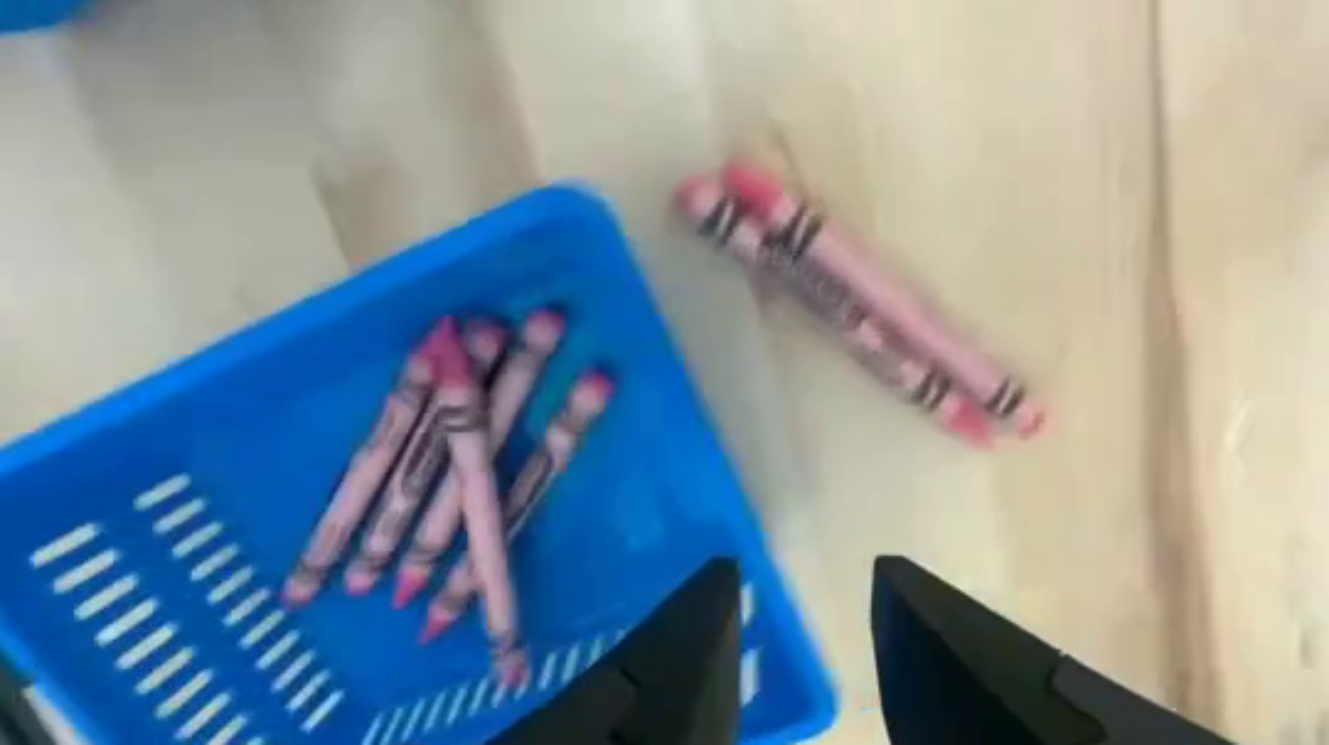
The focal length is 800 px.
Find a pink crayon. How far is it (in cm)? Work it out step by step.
Position in the image: (801, 232)
Opposite edges: (721, 172), (1042, 424)
Apparent size = √((1042 - 721)² + (424 - 172)²) = 408 px
Actual size ≈ 9.3 cm
Depth = focal length × actual size / apparent size = 800 × 9.3 / 408 = 18.2 cm
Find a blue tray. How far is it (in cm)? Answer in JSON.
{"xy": [139, 515], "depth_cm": 18.6}
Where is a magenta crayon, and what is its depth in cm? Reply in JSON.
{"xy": [407, 402], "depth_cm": 18.8}
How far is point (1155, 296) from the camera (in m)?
0.178
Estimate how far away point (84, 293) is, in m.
0.192
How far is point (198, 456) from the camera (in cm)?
19.7
